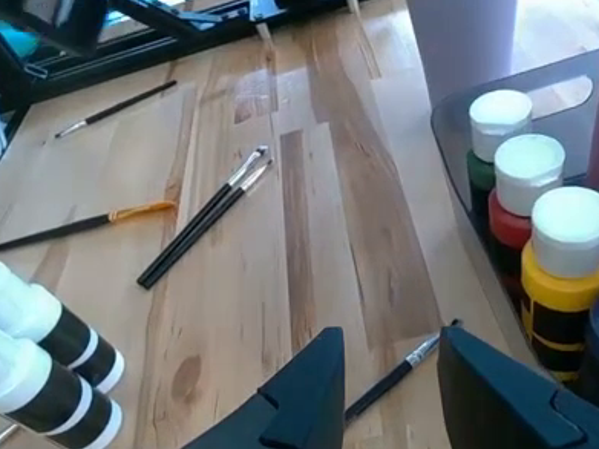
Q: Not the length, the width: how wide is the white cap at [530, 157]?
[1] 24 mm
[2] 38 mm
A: [1]
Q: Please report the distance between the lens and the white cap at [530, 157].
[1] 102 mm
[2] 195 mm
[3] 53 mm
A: [2]
